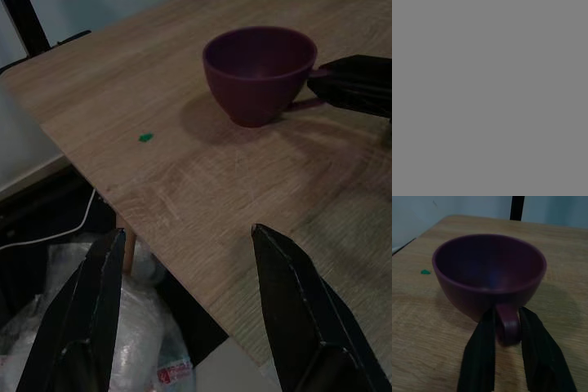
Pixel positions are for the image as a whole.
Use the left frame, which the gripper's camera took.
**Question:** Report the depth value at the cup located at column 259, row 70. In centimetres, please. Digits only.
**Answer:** 34.2

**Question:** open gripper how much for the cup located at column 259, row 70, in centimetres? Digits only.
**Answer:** 9.8

